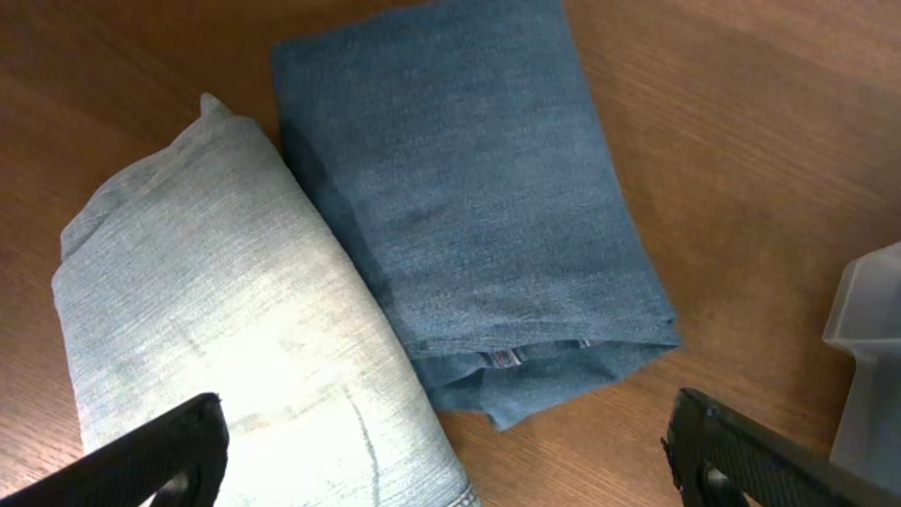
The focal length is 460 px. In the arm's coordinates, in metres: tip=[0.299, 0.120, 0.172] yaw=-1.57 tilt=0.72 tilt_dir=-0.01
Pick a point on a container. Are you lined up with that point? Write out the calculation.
Container: at (866, 351)
Spot straight below the gripper: (445, 392)
Gap right in the picture ≈ 0.242 m
Gap up in the picture ≈ 0.024 m
Picture right, in the arm's axes = (cos(yaw), sin(yaw)) = (cos(-1.57), sin(-1.57)) = (0.001, -1.000)
Picture up, in the arm's axes = (-sin(yaw), cos(yaw)) = (1.000, 0.001)
Move = gap right × picture right + gap up × picture up = 0.242 × (0.001, -1.000) + 0.024 × (1.000, 0.001) = (0.024, -0.242) m
New position = tip + move = (0.299, 0.120) + (0.024, -0.242) = (0.323, -0.122) m
Distance to move = √(0.024² + (-0.242)²) = 0.243 m
Lined up (within 0.02 m)? 0.243 ≥ 0.02, so no
